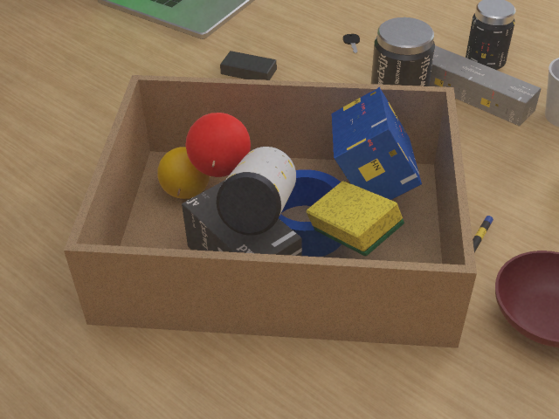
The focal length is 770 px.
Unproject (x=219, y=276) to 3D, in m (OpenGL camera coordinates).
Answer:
(-0.059, -0.066, -0.762)

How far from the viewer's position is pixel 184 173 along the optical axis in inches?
36.59

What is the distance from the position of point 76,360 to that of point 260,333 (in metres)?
0.20

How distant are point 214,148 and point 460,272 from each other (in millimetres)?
318

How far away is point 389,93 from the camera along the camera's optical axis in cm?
94.2

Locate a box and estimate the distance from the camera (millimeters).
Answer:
(374, 147), 835 millimeters

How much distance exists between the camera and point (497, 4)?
1126mm

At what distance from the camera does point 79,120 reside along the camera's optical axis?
3.602 ft

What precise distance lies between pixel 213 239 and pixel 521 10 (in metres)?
0.76

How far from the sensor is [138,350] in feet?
2.67

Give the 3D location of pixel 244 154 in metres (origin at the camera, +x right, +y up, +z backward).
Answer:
(-0.040, 0.064, -0.902)

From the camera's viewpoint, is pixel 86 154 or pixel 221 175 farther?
pixel 86 154

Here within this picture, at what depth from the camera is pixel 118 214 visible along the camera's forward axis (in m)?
0.90

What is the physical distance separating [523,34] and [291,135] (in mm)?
486

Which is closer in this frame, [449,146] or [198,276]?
[198,276]

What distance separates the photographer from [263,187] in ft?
2.48

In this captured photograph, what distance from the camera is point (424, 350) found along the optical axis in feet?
2.65

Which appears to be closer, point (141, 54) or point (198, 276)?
point (198, 276)
